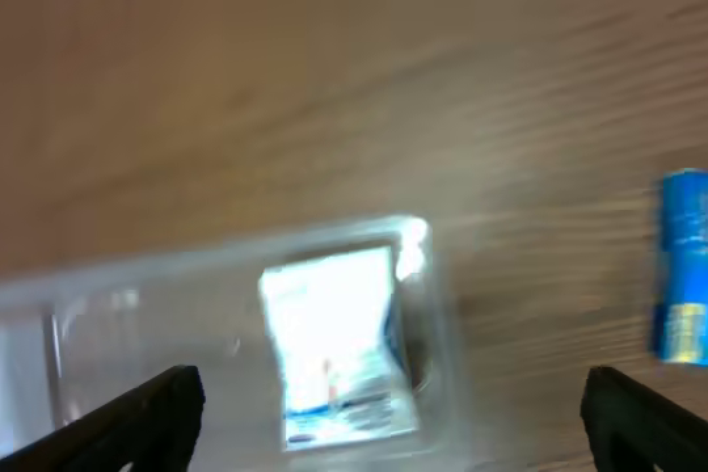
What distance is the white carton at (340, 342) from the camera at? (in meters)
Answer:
Roughly 0.252 meters from the viewpoint.
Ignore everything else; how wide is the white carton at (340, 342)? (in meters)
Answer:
It's about 0.073 meters across.
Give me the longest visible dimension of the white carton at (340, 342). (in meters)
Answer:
Maybe 0.110 meters.
